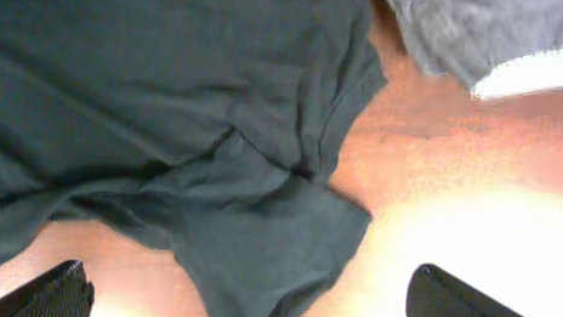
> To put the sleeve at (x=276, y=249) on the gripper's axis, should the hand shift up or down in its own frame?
down
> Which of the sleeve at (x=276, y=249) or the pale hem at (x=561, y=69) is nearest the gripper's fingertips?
the sleeve
